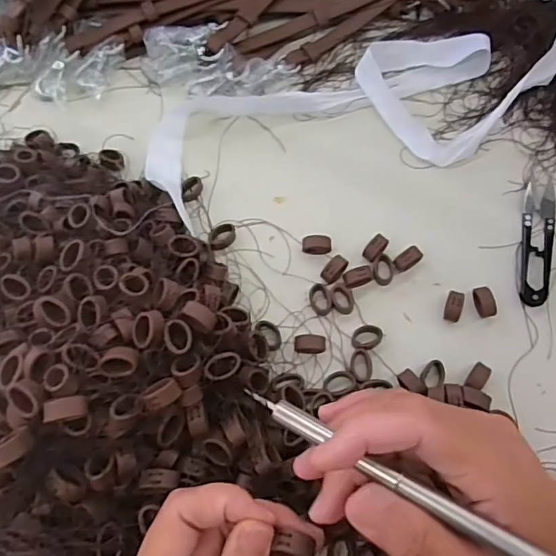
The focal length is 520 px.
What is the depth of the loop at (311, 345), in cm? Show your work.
Endpoints: (293, 343), (326, 343)
Physical size ≈ 2.2 cm
Size in the image = 326 − 293 = 33 px
Depth = focal length × physical size / size in the image = 520 × 2.2 / 33 = 34.7 cm
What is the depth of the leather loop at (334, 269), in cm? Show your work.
Endpoints: (344, 258), (325, 282)
Physical size ≈ 2.2 cm
Size in the image = √((344 − 325)² + (282 − 258)²) = 31 px
Depth = focal length × physical size / size in the image = 520 × 2.2 / 31 = 36.9 cm
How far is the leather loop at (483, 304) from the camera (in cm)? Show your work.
Endpoints: (481, 286), (489, 317)
Physical size ≈ 2.2 cm
Size in the image = √((489 − 481)² + (317 − 286)²) = 32 px
Depth = focal length × physical size / size in the image = 520 × 2.2 / 32 = 35.8 cm
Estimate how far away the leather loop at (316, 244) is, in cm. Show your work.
Endpoints: (301, 244), (331, 244)
Physical size ≈ 2.2 cm
Size in the image = 331 − 301 = 30 px
Depth = focal length × physical size / size in the image = 520 × 2.2 / 30 = 38.1 cm
